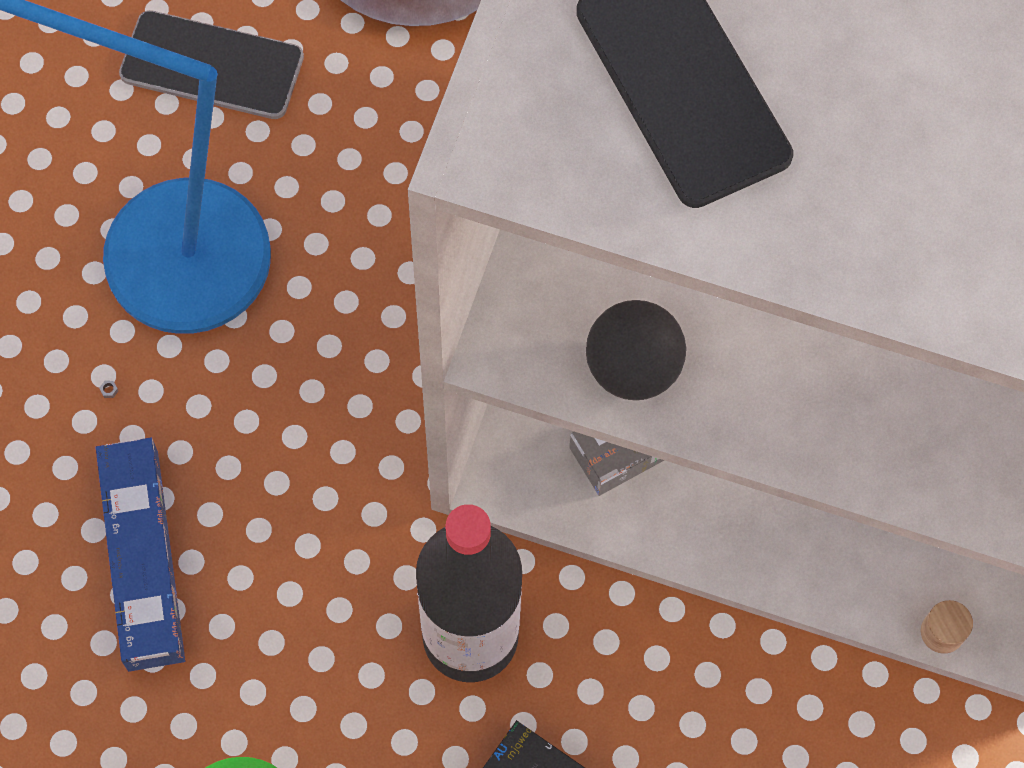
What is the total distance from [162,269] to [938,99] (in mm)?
796

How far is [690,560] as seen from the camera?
5.777 ft

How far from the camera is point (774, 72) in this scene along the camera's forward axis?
4.116 ft

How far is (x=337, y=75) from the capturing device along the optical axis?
1.925 m

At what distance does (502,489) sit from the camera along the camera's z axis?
177.9cm

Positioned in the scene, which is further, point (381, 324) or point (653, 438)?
point (381, 324)

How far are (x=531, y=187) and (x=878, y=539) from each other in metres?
0.653

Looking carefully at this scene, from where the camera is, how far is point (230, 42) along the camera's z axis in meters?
1.926

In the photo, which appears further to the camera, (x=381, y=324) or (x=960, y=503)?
(x=381, y=324)

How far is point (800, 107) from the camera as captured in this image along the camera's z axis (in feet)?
4.092

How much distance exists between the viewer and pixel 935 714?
1736mm

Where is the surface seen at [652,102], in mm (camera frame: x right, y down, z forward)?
(78, -157, 1238)

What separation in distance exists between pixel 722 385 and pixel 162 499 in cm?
51.1

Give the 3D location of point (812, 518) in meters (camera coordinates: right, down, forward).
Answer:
(0.241, 0.108, 1.774)

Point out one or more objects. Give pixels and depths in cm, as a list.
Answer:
- box (139, 555): 173.4 cm
- bottle (469, 596): 154.3 cm

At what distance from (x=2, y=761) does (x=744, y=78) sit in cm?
84.3

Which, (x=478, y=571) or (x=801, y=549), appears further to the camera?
(x=801, y=549)

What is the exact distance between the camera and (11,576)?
1.766m
